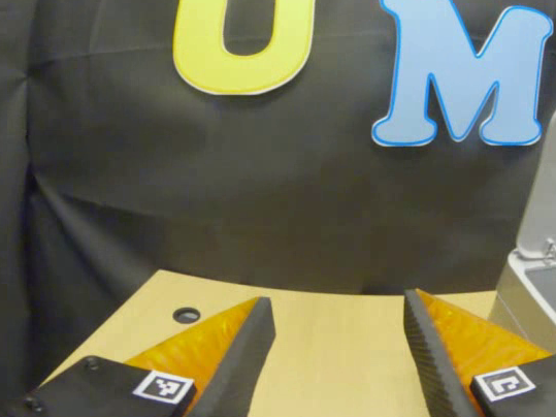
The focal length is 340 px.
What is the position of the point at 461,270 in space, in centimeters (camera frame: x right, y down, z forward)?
(38.5, 16.9, 62.6)

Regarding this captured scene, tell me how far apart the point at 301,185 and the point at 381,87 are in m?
0.253

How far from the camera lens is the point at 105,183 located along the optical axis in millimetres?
712

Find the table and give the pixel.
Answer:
(327, 412)

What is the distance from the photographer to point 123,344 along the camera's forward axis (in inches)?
21.63

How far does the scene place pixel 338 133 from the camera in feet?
1.860

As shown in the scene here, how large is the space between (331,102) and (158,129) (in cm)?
35.7

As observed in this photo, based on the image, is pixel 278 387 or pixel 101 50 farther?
pixel 101 50

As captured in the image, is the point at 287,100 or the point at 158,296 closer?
the point at 287,100

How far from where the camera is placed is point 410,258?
0.637 meters

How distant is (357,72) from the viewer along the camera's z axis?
1.712 ft

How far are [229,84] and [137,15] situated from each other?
30.4cm

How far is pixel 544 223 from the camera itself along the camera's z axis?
28.8 centimetres

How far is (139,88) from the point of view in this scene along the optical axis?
0.613m

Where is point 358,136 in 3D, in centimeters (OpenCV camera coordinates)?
(14.3, -14.4, 56.1)

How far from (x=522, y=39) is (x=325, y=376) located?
2.589ft

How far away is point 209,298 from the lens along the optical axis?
72.9 cm

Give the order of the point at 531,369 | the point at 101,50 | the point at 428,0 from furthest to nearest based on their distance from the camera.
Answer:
the point at 101,50 → the point at 428,0 → the point at 531,369
